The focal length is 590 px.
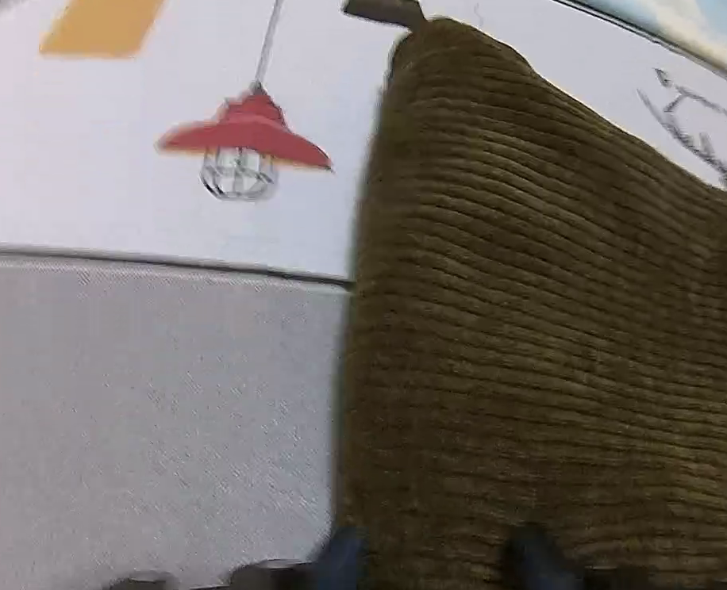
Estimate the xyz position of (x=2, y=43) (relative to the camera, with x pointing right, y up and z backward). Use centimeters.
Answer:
(-20.8, 15.1, -26.9)

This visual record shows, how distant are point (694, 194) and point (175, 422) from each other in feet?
0.803

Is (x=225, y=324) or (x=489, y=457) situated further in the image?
(x=225, y=324)

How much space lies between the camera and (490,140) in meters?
0.225

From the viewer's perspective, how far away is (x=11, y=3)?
0.286 meters

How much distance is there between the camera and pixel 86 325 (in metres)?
0.204

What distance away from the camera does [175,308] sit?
217 mm

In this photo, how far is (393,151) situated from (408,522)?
0.467ft

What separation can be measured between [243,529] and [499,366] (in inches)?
3.93

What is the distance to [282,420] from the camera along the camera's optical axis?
0.672 feet

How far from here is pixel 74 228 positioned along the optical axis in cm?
22.3

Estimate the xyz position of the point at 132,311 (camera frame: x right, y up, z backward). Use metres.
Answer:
(-0.088, -0.004, -0.212)

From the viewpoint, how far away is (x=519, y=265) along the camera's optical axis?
20.5 cm

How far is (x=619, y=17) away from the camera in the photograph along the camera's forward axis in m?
0.470

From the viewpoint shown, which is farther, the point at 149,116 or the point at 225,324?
the point at 149,116

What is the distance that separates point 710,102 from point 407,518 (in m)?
0.473

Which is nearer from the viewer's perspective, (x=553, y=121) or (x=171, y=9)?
(x=553, y=121)
